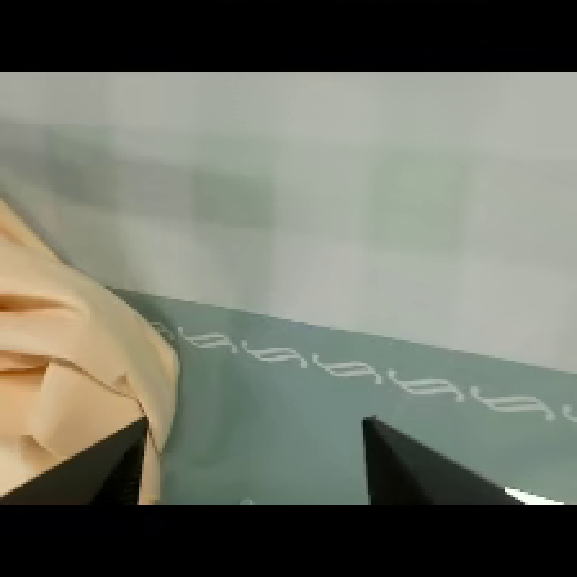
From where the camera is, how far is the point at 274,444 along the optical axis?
0.309 metres

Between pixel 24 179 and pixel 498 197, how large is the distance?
23.3 cm

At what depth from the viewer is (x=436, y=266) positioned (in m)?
0.251

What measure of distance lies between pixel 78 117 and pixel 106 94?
2.0 centimetres

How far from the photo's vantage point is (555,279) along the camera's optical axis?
0.236m

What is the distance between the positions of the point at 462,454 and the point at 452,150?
0.451ft

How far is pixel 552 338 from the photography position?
244mm

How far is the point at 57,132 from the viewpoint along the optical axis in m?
0.295

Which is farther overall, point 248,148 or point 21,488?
point 248,148

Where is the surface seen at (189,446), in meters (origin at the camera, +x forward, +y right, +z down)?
(0.326, -0.034, 0.070)

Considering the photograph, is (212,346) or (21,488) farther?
(212,346)

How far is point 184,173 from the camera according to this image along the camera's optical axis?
0.278 meters

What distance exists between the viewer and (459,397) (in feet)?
0.874

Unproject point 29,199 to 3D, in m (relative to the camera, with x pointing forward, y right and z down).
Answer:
(0.316, -0.118, -0.065)

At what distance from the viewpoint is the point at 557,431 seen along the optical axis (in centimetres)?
25.6

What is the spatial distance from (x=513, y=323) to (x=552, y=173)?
0.201ft

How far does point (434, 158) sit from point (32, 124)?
0.197 meters

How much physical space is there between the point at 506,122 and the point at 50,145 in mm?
212

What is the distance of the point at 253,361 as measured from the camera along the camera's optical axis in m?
0.298

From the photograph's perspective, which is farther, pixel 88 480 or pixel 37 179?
pixel 37 179

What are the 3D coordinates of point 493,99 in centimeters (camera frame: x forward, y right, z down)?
(22.2, 9.1, -8.3)
